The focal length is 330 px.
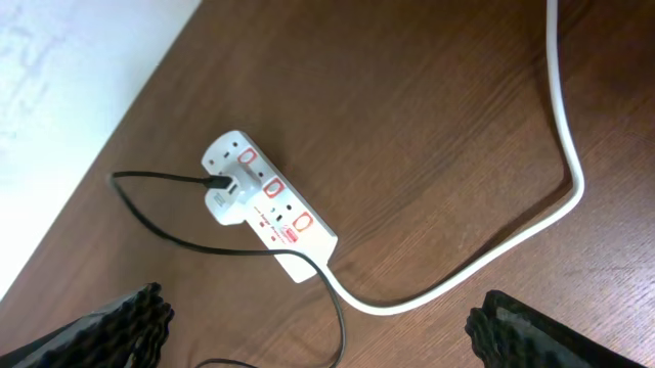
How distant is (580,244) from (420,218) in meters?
0.14

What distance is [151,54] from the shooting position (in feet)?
1.63

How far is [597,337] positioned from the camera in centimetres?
28.5

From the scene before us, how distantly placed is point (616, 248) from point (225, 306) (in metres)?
0.42

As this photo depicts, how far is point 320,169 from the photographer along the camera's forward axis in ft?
1.29

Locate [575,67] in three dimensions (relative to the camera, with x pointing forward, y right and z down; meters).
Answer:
(0.304, 0.232, -0.106)

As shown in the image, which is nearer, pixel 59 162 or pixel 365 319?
pixel 365 319

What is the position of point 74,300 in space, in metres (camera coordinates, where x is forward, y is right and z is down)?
(0.545, -0.415, 0.194)

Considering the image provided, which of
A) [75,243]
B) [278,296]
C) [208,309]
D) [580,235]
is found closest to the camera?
[580,235]

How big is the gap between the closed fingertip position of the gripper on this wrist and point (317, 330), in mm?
315

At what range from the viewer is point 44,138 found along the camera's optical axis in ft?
1.54

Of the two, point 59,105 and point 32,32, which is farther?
point 59,105

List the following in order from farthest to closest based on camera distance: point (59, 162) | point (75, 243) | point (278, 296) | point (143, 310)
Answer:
1. point (75, 243)
2. point (59, 162)
3. point (278, 296)
4. point (143, 310)

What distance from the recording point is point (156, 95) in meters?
0.51

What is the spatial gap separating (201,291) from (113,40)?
36.0 cm

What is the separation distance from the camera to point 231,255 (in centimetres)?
43.2

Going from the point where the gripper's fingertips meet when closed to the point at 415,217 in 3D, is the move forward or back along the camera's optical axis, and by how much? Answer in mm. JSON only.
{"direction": "forward", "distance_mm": 254}

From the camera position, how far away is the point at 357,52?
1.276ft

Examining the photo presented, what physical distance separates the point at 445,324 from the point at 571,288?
4.57 inches

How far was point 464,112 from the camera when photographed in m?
0.34

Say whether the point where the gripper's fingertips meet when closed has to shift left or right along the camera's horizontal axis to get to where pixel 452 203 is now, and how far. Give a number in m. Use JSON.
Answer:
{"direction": "right", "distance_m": 0.130}

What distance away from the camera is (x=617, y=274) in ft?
0.93

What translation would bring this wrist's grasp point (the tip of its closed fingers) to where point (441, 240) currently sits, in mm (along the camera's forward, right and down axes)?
(243, 119, 24)

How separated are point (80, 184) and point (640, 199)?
742 millimetres

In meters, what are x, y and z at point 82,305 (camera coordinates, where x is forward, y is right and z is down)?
(0.536, -0.395, 0.199)

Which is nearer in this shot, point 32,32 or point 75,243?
point 32,32

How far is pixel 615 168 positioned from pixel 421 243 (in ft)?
0.60
